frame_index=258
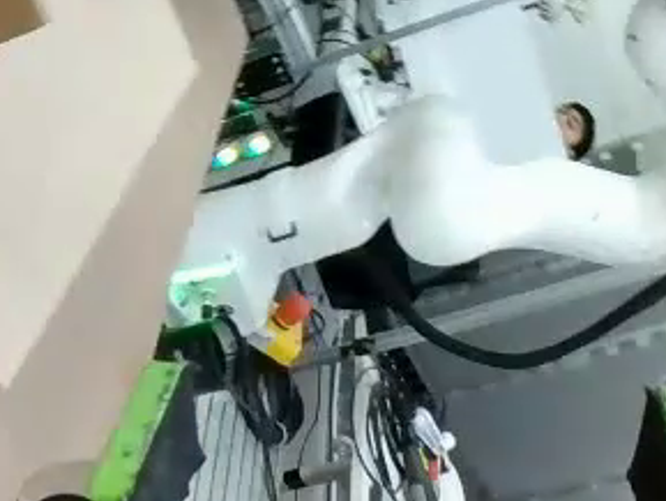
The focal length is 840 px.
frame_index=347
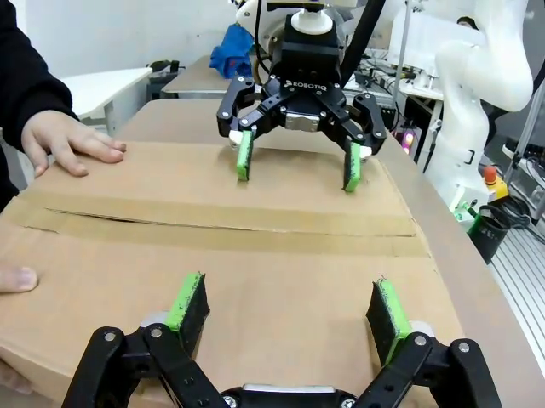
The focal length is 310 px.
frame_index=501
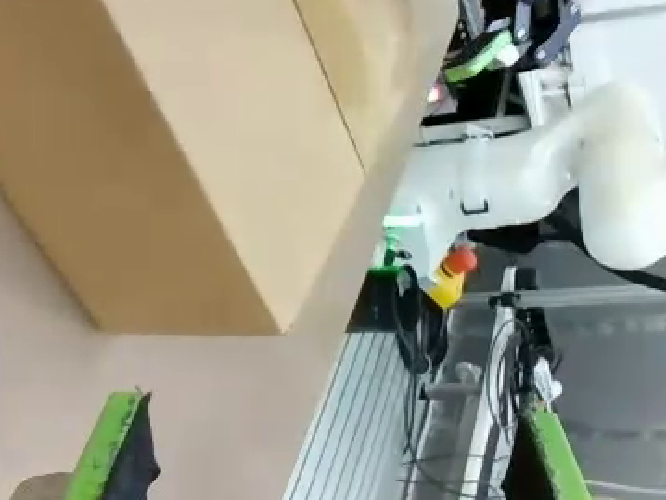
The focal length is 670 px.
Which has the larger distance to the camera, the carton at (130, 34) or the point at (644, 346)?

the point at (644, 346)

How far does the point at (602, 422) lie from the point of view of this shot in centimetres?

It's about 261.5 cm away.

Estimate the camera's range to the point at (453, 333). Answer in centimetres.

113.3 cm or so.

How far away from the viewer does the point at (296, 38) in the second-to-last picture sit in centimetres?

It's about 24.8 cm away.

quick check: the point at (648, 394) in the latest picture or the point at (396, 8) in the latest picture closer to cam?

The point at (396, 8) in the latest picture is the nearer one.

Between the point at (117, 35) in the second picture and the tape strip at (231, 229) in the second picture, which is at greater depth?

Probably the point at (117, 35) in the second picture.

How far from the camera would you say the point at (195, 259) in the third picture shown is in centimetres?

Around 23.9 cm.

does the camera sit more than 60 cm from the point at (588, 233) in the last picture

Yes

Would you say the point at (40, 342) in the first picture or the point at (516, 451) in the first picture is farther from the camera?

The point at (516, 451) in the first picture.

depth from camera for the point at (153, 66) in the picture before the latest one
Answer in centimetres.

Maybe 242.9 cm.

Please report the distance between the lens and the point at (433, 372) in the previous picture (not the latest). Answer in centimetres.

That's 8.6 cm.

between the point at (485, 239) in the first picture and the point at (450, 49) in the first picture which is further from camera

That would be the point at (450, 49) in the first picture.

